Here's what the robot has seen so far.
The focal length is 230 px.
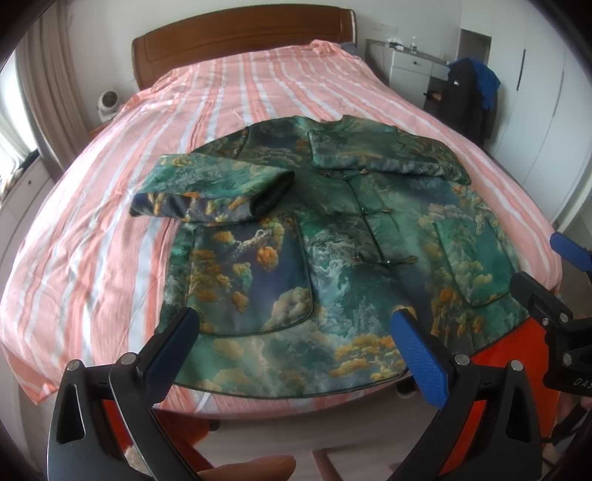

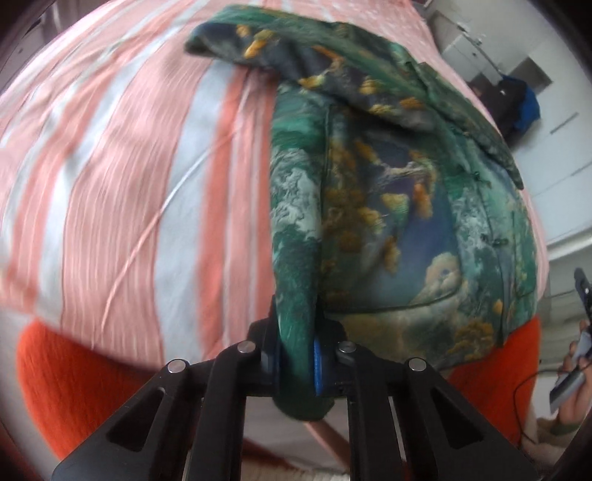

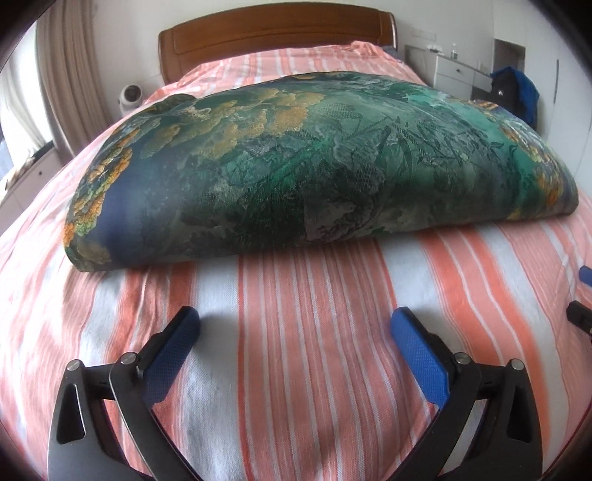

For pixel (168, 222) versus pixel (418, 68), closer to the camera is pixel (168, 222).
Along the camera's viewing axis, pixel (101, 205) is 8.3 centimeters out.
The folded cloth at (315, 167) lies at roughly 9.1 centimeters from the camera.
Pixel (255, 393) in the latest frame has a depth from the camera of 8.0 centimeters.
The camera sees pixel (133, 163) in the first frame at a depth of 46.0 centimeters.
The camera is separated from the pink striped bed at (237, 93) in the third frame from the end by 83.2 centimeters.
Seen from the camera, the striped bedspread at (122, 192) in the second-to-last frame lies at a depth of 11.2 centimeters.
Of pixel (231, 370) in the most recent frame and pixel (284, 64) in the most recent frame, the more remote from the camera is pixel (284, 64) in the most recent frame.
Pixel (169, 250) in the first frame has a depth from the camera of 28.5 centimeters.
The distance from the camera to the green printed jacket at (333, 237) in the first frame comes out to 28.0 centimeters.
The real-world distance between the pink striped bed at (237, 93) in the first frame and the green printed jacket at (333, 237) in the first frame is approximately 91.4 centimeters.
